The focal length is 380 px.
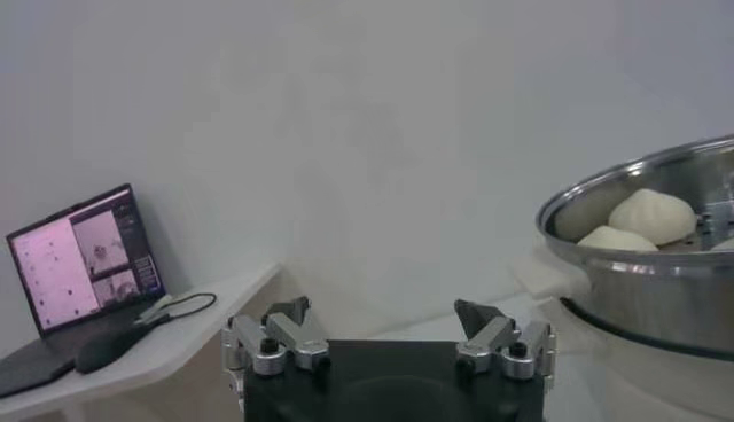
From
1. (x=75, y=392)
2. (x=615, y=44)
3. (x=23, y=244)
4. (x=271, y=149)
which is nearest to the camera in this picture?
(x=75, y=392)

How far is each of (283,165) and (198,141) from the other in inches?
7.16

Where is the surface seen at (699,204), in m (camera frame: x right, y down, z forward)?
(0.363, -0.009, 0.411)

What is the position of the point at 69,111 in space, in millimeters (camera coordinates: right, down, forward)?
(-627, -211, 782)

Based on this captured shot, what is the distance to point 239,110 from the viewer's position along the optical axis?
0.724m

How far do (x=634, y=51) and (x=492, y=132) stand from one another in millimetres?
243

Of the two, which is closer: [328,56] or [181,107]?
[328,56]

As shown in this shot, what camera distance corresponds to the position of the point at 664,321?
0.251 m

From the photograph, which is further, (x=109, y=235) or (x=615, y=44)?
(x=109, y=235)

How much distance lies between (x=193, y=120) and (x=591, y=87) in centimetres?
72.3

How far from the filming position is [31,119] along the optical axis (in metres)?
0.801

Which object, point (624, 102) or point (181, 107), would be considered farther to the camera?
point (181, 107)

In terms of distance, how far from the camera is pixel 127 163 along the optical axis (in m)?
0.781

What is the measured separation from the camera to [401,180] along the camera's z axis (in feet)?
2.295

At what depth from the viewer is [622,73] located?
1.962ft

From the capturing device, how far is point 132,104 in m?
0.756

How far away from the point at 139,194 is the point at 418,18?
65.6 cm

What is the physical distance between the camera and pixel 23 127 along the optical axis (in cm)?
80.8

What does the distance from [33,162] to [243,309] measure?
0.567 m

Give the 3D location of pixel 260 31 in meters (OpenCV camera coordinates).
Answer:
(-0.199, -0.333, 0.690)

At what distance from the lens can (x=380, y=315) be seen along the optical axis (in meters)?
0.756

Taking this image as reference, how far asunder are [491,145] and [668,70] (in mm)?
283

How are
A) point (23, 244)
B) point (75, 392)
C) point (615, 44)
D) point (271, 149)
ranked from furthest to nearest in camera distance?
point (23, 244)
point (271, 149)
point (615, 44)
point (75, 392)
